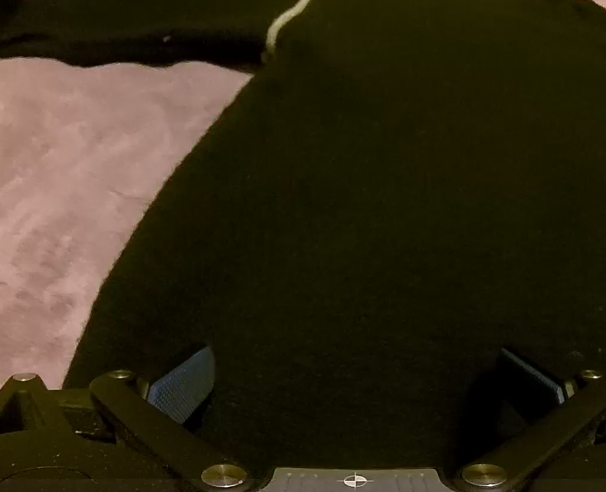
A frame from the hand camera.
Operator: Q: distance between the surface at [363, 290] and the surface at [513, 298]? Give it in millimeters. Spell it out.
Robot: fifty-nine millimetres
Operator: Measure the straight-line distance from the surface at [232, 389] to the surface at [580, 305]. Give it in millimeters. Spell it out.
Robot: one hundred thirty-nine millimetres
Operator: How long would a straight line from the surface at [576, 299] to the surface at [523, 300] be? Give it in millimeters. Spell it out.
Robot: twenty-five millimetres
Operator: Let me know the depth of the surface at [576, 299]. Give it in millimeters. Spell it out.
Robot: one hundred fifty-three millimetres
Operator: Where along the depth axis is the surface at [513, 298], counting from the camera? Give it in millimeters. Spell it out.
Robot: one hundred fifty-six millimetres
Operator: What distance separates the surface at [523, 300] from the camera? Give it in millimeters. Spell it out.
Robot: one hundred fifty-five millimetres
